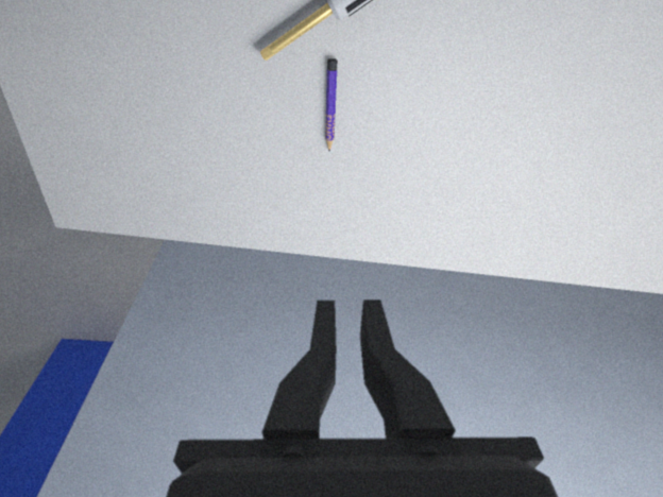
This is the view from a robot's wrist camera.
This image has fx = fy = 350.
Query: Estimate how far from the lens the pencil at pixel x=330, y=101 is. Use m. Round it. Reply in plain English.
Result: The camera sees the pencil at pixel x=330, y=101 at a depth of 0.33 metres.
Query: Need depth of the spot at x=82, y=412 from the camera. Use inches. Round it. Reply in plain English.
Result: Measured from the camera, the spot at x=82, y=412 is 22 inches away.
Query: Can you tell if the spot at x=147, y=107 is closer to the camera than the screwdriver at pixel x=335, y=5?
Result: no
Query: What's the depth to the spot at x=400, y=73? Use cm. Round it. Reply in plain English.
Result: Looking through the camera, the spot at x=400, y=73 is about 33 centimetres away.
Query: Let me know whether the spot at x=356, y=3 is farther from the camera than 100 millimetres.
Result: yes
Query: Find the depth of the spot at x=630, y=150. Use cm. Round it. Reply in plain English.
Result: The spot at x=630, y=150 lies at roughly 40 centimetres from the camera.
